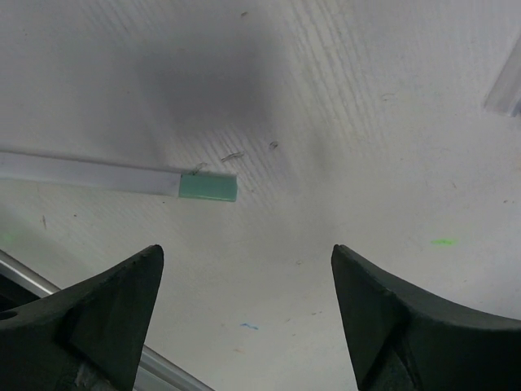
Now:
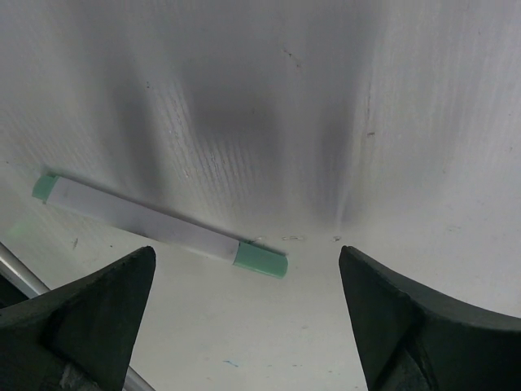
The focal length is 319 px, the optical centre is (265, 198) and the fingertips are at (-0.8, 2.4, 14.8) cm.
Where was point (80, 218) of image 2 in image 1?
[33, 190]
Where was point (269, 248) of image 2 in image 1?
[215, 175]
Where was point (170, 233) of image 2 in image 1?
[112, 182]
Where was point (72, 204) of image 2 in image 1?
[12, 170]
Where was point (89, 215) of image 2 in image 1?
[32, 178]
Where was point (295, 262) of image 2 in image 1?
[242, 182]
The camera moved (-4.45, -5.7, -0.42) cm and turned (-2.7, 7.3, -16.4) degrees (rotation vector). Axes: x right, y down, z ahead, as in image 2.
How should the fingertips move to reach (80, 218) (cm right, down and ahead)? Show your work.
Same point in image 1: (33, 190)
Lens distortion: small
With the camera's turn undone = (33, 190) rotated by (2.7, -7.3, 16.4) degrees = (-22, 94)
Shift in y = 94 - 218 = -124 px
Pixels from centre = 94 - 198 = -104 px
Depth = (focal length × move down - pixels from centre × move ahead) / shift = (319 × (-5.7) - (-104) × (-0.42)) / (-124) = (-1818.3 - 43.68) / (-124) = -1861.98 / (-124) = 15.0 cm
Right of the camera = (x - centre x) × depth / focal length = (80 - 265) × 15.0 / 319 = -8.7 cm
Down from the camera = (y - centre y) × depth / focal length = (218 - 198) × 15.0 / 319 = 0.9 cm
Offset = (right, down, depth) - fingertips = (-8.7, 0.9, 15.0) - (-0.8, 2.4, 14.8) = (-7.9, -1.5, 0.2) cm
Between the fingers? no
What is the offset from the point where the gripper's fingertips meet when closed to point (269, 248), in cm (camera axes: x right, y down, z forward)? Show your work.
Same point in image 1: (215, 175)
Lens distortion: small
With the camera's turn undone = (215, 175) rotated by (2.7, -7.3, 16.4) degrees = (184, 140)
Shift in y = 140 - 248 = -108 px
Pixels from centre = 140 - 198 = -58 px
Depth = (focal length × move down - pixels from centre × move ahead) / shift = (319 × (-5.7) - (-58) × (-0.42)) / (-108) = (-1818.3 - 24.36) / (-108) = -1842.66 / (-108) = 17.1 cm
Right of the camera = (x - centre x) × depth / focal length = (269 - 265) × 17.1 / 319 = 0.2 cm
Down from the camera = (y - centre y) × depth / focal length = (248 - 198) × 17.1 / 319 = 2.7 cm
Offset = (right, down, depth) - fingertips = (0.2, 2.7, 17.1) - (-0.8, 2.4, 14.8) = (1.0, 0.3, 2.3) cm
Between the fingers? maybe
